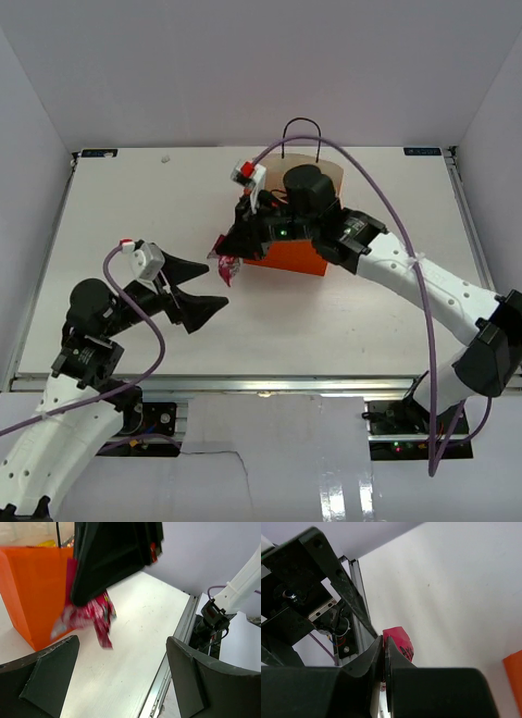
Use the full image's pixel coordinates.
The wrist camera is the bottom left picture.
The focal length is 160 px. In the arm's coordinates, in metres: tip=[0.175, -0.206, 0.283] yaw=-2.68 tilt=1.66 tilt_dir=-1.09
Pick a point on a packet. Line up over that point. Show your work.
Packet: pixel (88, 615)
Going straight down, the gripper lands at: (95, 716)
Gap right in the picture ≈ -0.034 m
Gap up in the picture ≈ 0.018 m
Picture right, in the arm's axes = (cos(yaw), sin(yaw)) = (cos(-2.68), sin(-2.68)) = (-0.895, -0.445)
Picture up, in the arm's axes = (-sin(yaw), cos(yaw)) = (0.445, -0.895)
Move = gap right × picture right + gap up × picture up = -0.034 × (-0.895, -0.445) + 0.018 × (0.445, -0.895) = (0.038, -0.001) m
Goal = tip + move = (0.175, -0.206) + (0.038, -0.001) = (0.213, -0.207) m
Distance to move = √(0.038² + (-0.001)²) = 0.038 m
Lined up to begin with (within 0.02 m)? 0.038 ≥ 0.02, so no
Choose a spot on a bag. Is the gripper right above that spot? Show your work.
Bag: pixel (32, 591)
Going straight down, the gripper lands at: (95, 716)
Gap right in the picture ≈ -0.147 m
Gap up in the picture ≈ 0.139 m
Picture right, in the arm's axes = (cos(yaw), sin(yaw)) = (cos(-2.68), sin(-2.68)) = (-0.895, -0.445)
Picture up, in the arm's axes = (-sin(yaw), cos(yaw)) = (0.445, -0.895)
Move = gap right × picture right + gap up × picture up = -0.147 × (-0.895, -0.445) + 0.139 × (0.445, -0.895) = (0.193, -0.059) m
Goal = tip + move = (0.175, -0.206) + (0.193, -0.059) = (0.368, -0.265) m
Distance to move = √(0.193² + (-0.059)²) = 0.202 m
Lined up (within 0.02 m)? 0.202 ≥ 0.02, so no
